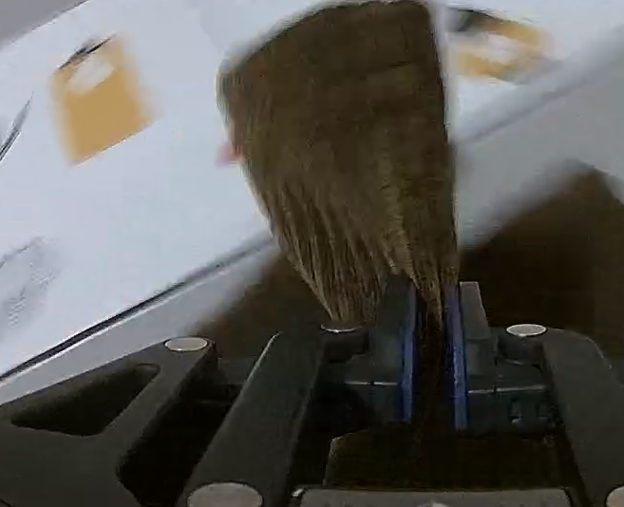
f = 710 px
Give me the range from the camera to pixel x=325, y=499.
6.3 cm
Please tell me the depth of pixel x=204, y=115 as seen from the camera.
44.8 cm
Determine whether pixel x=486, y=51 is positioned farther from the camera than pixel x=287, y=301.
yep
Is pixel x=123, y=194 at a shallower depth than pixel x=577, y=271?
nope
how far away is pixel x=123, y=194 from pixel x=577, y=271
26.8 cm
How far off is pixel x=595, y=285 from whoever took this picture?
31.1 cm
Not the pixel distance, the real one: how far is pixel x=287, y=301 from pixel x=204, y=115?
15.9 cm
Distance from pixel x=486, y=51 to pixel x=325, y=499?
40.0 cm
